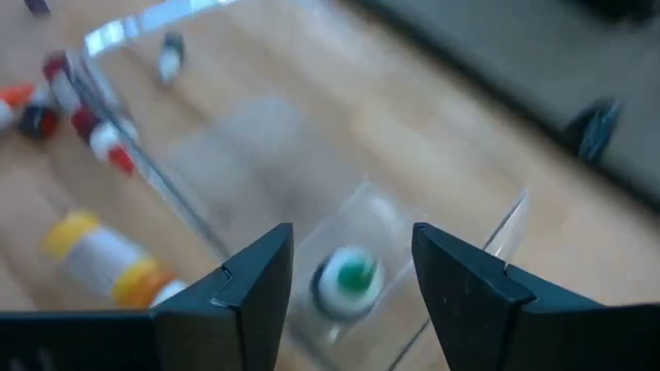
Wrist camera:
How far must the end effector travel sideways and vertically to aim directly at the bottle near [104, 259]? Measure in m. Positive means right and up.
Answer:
-0.148, -0.058
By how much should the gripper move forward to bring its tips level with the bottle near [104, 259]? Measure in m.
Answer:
0.079
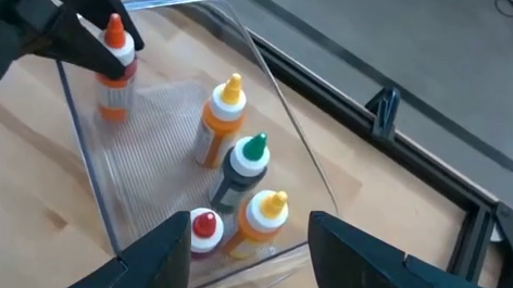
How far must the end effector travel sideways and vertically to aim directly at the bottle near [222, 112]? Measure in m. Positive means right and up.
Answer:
-0.013, +0.000
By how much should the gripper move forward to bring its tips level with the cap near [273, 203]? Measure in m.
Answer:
0.119
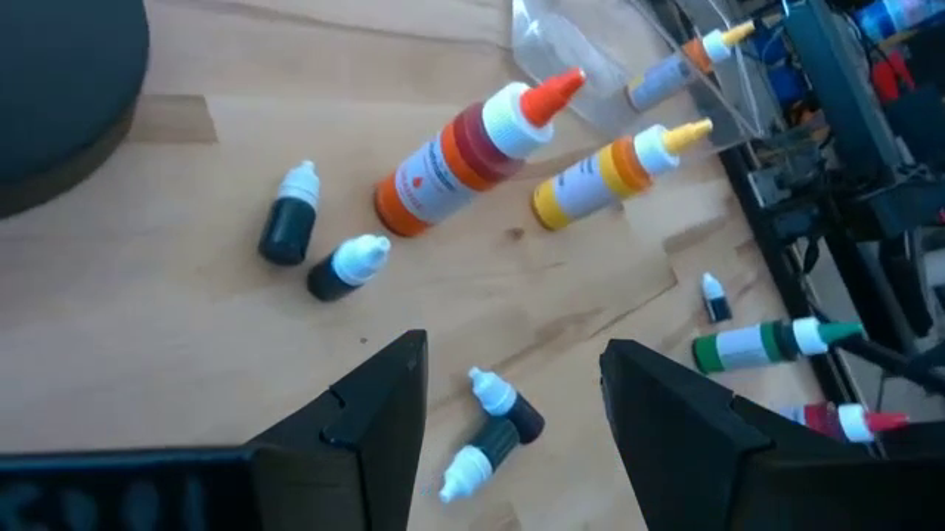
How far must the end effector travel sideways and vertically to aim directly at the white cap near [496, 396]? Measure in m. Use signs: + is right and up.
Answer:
+0.000, -0.086
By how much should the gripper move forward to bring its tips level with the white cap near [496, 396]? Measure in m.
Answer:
0.108
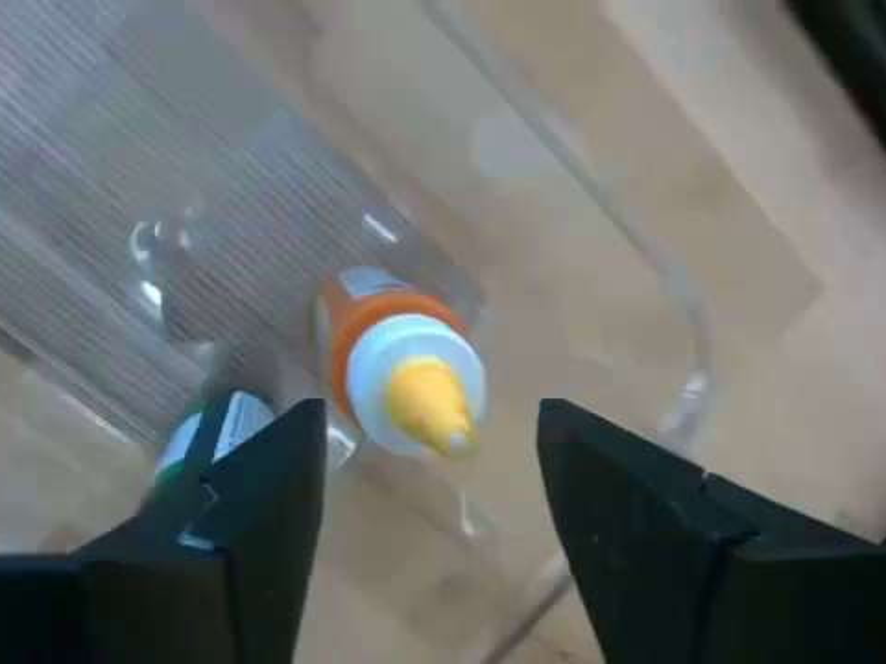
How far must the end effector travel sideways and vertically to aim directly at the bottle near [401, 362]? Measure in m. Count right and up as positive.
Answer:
-0.008, +0.000
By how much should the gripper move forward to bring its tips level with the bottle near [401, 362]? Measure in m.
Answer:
0.033
